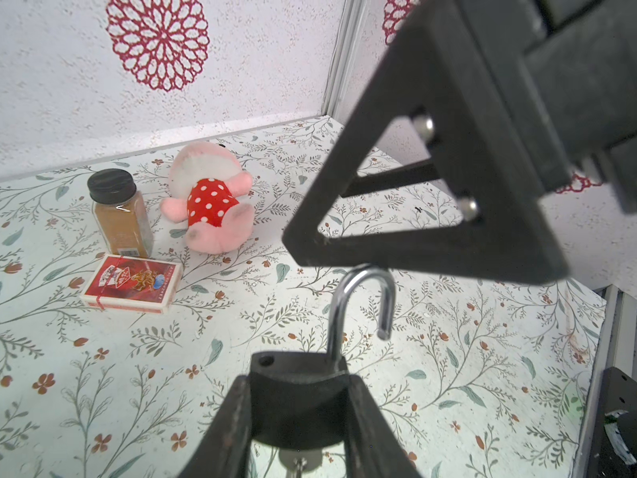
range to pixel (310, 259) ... 106 millimeters
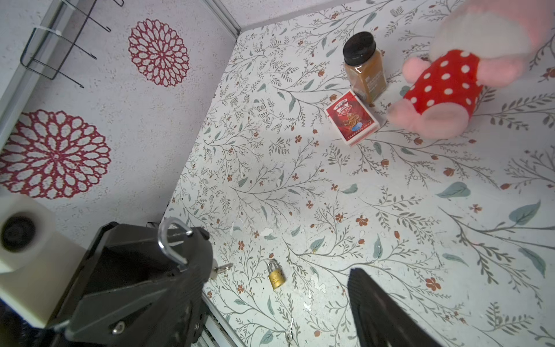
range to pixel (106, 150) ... 550 millimeters
